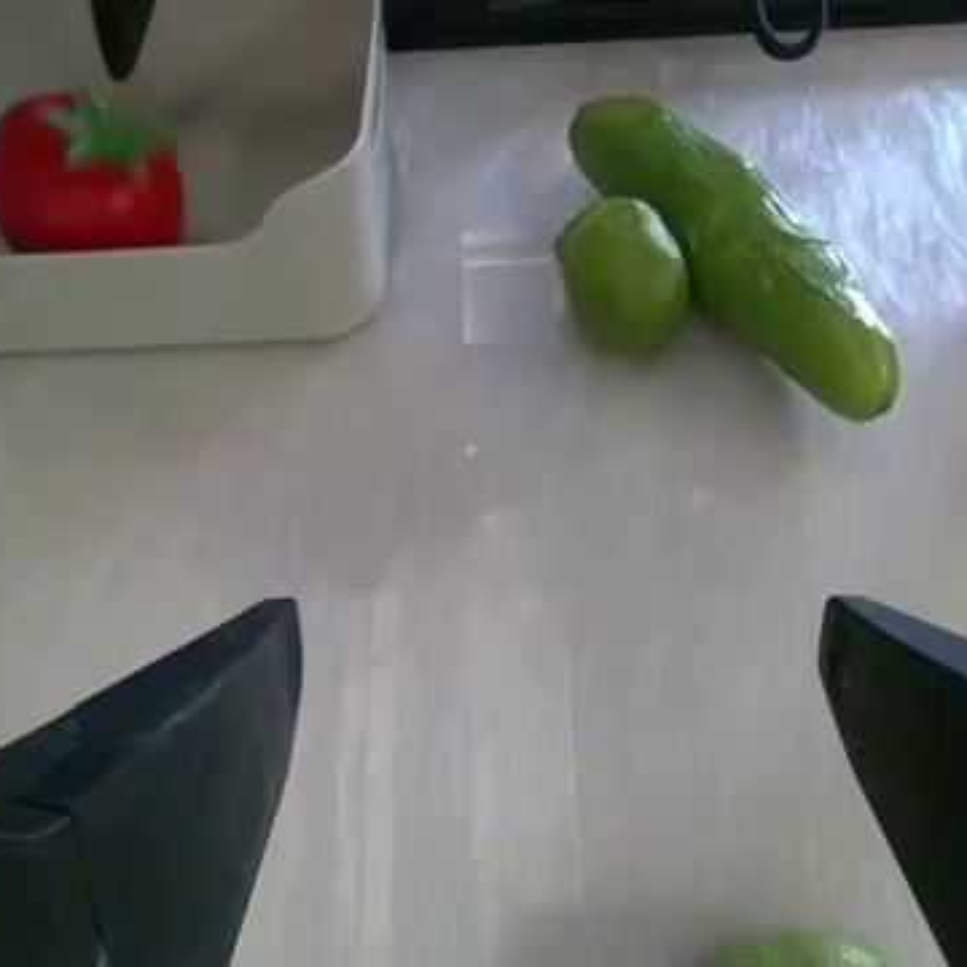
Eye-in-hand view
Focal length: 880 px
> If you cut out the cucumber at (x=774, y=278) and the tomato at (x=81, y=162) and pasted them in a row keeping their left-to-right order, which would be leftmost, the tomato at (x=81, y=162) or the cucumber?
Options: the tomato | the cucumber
the tomato
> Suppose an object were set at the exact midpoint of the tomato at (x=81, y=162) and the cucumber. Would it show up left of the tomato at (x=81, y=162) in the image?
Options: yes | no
no
